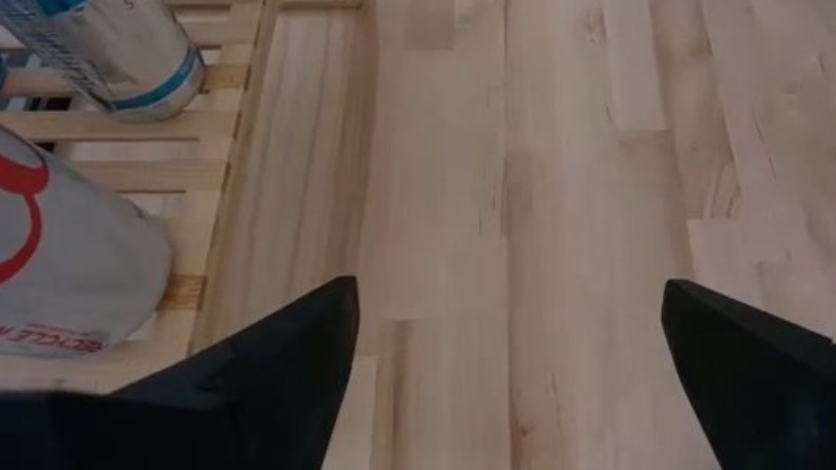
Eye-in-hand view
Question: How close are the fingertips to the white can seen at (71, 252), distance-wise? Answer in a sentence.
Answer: The distance separating the white can seen at (71, 252) from the fingertips is 0.141 metres.

